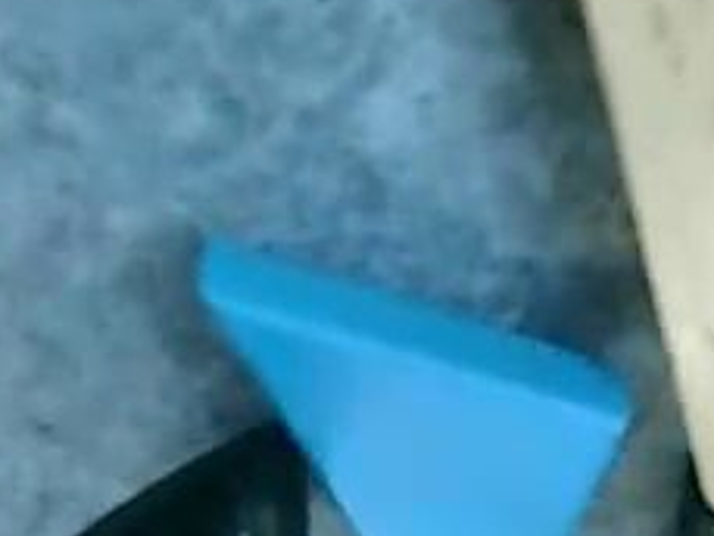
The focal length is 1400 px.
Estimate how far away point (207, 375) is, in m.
0.115
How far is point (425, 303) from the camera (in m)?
0.108
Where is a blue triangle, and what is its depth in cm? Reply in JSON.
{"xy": [463, 437], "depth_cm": 10.7}
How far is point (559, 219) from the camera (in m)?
0.106
